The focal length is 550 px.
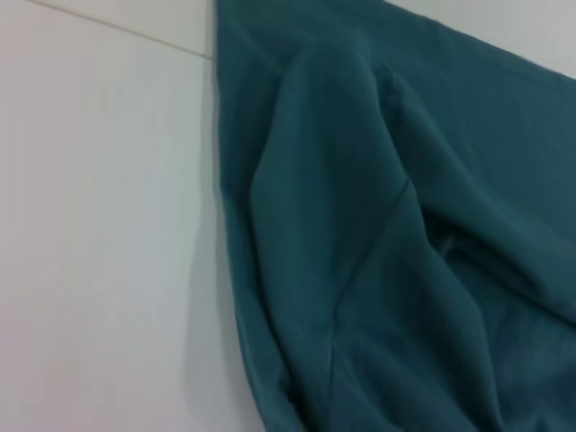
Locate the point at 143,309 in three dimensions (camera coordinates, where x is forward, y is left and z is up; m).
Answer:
(0.216, 0.054, -0.035)

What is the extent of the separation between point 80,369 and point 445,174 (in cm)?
22.6

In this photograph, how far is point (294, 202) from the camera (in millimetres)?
274

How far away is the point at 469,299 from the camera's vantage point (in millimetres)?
284

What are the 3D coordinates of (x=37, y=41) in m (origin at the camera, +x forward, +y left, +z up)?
(0.261, 0.116, 0.084)

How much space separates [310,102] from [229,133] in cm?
5.7

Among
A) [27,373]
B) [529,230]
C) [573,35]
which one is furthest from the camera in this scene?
[573,35]

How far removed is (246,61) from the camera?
0.315 metres

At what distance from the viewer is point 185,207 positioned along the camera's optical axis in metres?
0.248

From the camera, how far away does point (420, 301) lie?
0.272 meters

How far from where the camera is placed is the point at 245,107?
0.296m

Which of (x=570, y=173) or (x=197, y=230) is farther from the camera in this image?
(x=570, y=173)

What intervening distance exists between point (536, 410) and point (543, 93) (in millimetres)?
278

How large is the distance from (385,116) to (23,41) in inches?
7.94

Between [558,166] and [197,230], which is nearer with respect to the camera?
[197,230]

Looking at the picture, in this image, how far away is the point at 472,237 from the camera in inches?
12.47

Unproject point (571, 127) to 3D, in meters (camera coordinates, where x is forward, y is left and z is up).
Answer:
(0.441, -0.230, 0.074)

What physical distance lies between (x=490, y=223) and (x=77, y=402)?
9.41 inches

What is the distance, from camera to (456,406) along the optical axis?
255 millimetres

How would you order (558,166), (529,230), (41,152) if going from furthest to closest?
(558,166) → (529,230) → (41,152)

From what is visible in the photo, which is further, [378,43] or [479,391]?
[378,43]

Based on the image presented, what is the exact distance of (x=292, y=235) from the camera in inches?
10.33

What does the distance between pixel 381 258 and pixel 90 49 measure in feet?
0.584
